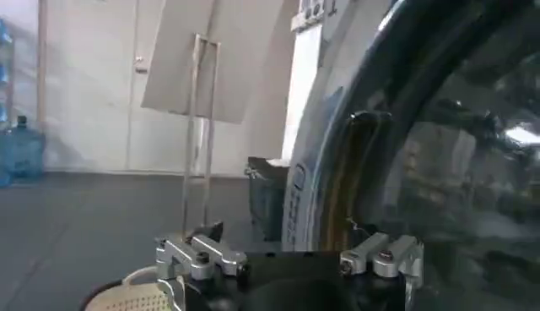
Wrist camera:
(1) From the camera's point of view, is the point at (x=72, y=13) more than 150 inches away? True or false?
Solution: False
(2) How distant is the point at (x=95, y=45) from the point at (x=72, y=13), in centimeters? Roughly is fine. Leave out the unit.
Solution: 34
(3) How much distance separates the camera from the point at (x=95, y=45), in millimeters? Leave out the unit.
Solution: 2874
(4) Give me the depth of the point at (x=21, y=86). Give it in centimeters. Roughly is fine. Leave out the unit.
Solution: 264
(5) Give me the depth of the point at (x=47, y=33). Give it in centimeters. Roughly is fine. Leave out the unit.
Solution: 271
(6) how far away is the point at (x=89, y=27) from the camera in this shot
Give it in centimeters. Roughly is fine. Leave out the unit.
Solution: 284
